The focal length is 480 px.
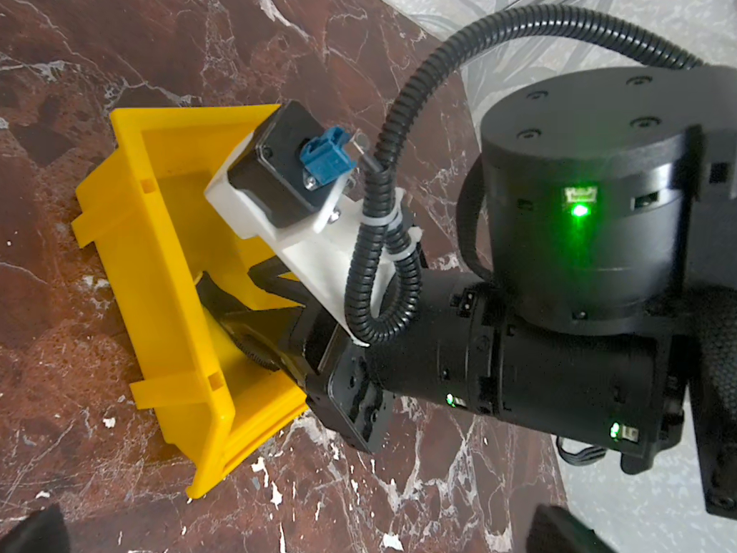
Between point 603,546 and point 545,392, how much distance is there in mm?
106

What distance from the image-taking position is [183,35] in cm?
34.1

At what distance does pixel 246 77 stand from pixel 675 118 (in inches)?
13.00

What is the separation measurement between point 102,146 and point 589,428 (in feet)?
0.924

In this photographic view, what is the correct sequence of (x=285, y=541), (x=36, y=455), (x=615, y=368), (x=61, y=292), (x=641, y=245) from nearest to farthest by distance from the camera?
(x=641, y=245) → (x=615, y=368) → (x=36, y=455) → (x=61, y=292) → (x=285, y=541)

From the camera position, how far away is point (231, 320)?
26.8cm

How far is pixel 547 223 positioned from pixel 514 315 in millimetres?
56

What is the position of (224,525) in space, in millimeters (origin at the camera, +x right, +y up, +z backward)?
(-88, -140, -285)

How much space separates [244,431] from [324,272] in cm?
11.0

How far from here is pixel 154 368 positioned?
250mm

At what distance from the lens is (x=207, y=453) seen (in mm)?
223

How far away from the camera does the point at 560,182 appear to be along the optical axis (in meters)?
0.136

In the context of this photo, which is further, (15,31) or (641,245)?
(15,31)

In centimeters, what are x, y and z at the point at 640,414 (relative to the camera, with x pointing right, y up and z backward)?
(8.9, -4.3, -17.7)

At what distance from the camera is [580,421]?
0.187 m

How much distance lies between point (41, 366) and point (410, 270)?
0.609 feet

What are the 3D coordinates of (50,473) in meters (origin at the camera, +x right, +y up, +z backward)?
(-0.154, -0.089, -0.215)

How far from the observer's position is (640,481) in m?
0.731

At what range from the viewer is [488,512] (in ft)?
1.776

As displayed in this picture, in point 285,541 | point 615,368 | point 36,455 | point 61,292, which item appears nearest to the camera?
point 615,368

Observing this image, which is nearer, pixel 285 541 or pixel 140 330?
pixel 140 330

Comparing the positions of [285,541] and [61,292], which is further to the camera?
[285,541]

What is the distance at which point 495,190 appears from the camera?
0.154 metres
